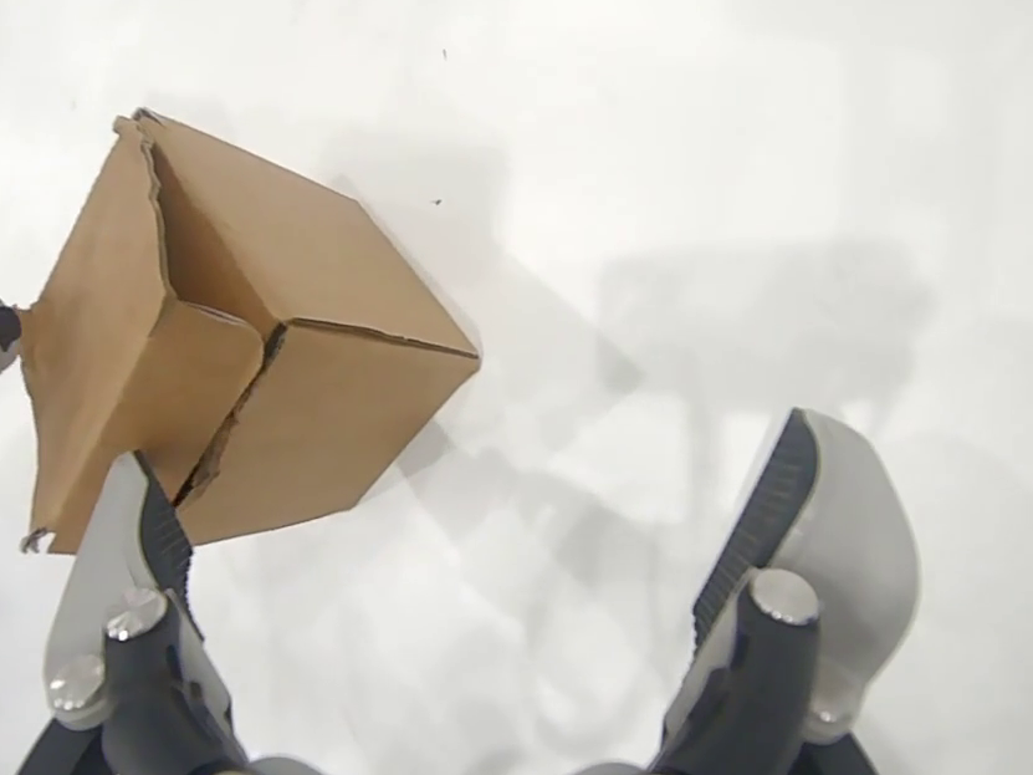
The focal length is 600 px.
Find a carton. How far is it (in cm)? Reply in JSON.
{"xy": [226, 319], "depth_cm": 11.5}
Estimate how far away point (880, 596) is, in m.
0.075
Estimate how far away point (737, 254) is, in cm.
14.6
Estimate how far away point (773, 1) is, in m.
0.141
